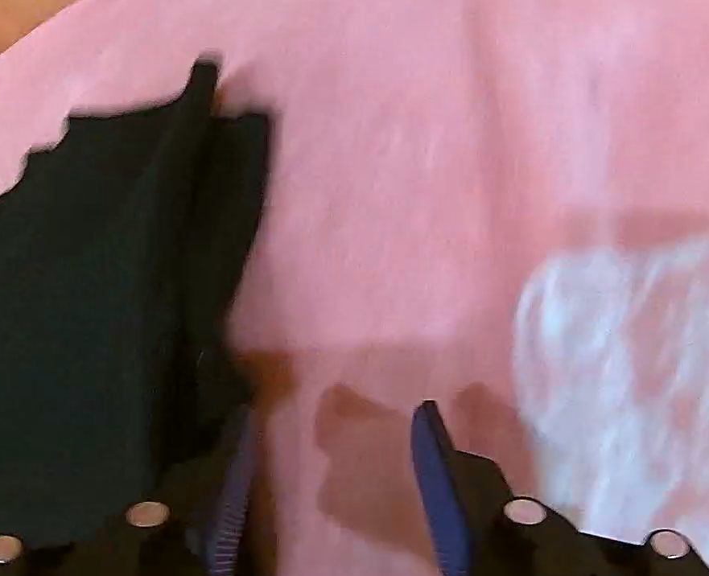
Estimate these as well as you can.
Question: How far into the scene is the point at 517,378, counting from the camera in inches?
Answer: 5.7 inches

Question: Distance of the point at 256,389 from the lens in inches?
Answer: 6.8 inches

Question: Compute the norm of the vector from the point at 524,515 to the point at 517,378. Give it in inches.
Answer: 2.8 inches

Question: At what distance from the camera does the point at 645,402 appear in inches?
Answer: 5.0 inches

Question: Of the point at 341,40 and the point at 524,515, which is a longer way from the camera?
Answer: the point at 341,40

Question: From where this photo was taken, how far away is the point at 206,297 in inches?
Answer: 7.4 inches

